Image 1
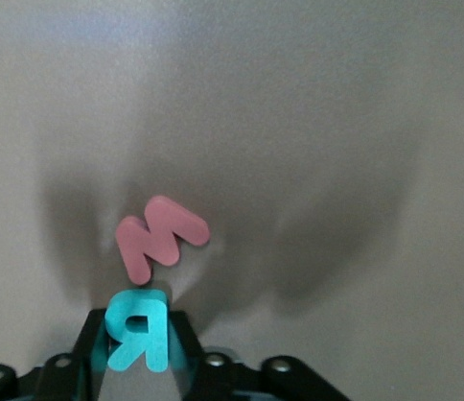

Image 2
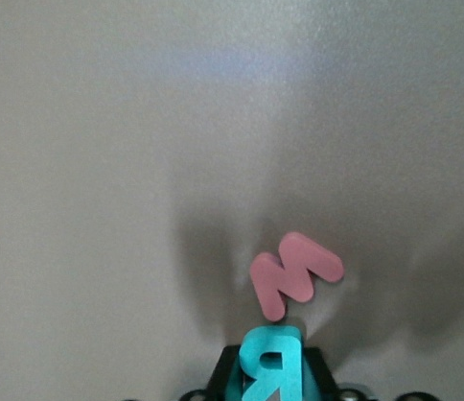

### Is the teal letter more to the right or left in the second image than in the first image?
right

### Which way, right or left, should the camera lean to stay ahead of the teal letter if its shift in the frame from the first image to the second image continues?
right

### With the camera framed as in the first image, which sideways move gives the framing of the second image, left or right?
left

